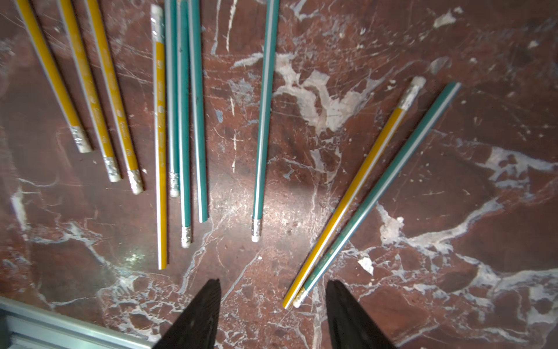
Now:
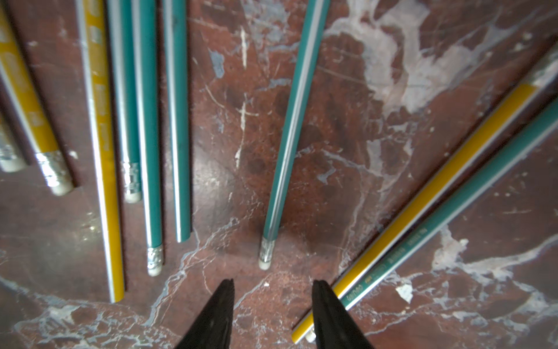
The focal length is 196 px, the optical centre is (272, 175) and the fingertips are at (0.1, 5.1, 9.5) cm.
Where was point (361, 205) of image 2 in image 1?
[315, 194]
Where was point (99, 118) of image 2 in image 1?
[159, 149]
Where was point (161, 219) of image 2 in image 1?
[190, 209]
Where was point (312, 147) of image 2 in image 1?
[277, 157]
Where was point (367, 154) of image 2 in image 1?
[312, 159]
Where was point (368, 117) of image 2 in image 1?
[308, 136]
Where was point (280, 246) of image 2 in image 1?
[265, 226]
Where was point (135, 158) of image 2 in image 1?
[176, 170]
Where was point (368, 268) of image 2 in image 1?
[327, 240]
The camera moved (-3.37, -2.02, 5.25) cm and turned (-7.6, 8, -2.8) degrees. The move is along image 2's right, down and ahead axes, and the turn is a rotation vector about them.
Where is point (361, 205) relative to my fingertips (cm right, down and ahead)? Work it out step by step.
Match in image 1: (315, 194)
Lens distortion: small
Without the rotation = (315, 194) rotated by (7.6, -8, 2.8) degrees = (287, 169)
Disparity in x = 287 - 361 = -74 px
Pixels from centre = 287 - 272 = 15 px
Depth = (focal length · move right - pixels from centre · move ahead) / disparity = (196 · (-3.37) - 15 · 5.25) / (-74) = (-660.52 - 78.75) / (-74) = -739.27 / (-74) = 10.0 cm
Right of the camera = (x - centre x) · depth / focal length = (361 - 272) · 10.0 / 196 = 4.5 cm
Down from the camera = (y - centre y) · depth / focal length = (205 - 175) · 10.0 / 196 = 1.5 cm
From the fingertips = (right, down, depth) - fingertips = (4.5, 1.5, 10.0) - (0.1, 5.1, 9.5) = (4.4, -3.6, 0.5) cm
Would the fingertips close on that exact spot? no
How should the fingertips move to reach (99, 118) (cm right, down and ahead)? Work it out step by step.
Match in image 1: (159, 149)
Lens distortion: small
Without the rotation = (159, 149) rotated by (7.6, -8, 2.8) degrees = (117, 111)
Disparity in x = 117 - 99 = 18 px
Pixels from centre = 117 - 272 = -155 px
Depth = (focal length · move right - pixels from centre · move ahead) / disparity = (196 · (-3.37) - (-155) · 5.25) / 18 = (-660.52 - (-813.75)) / 18 = 153.23 / 18 = 8.5 cm
Right of the camera ≈ -7.5 cm
Down from the camera ≈ -2.3 cm
From the fingertips = (right, down, depth) - fingertips = (-7.5, -2.3, 8.5) - (0.1, 5.1, 9.5) = (-7.6, -7.4, -1.0) cm
Would the fingertips close on that exact spot? no
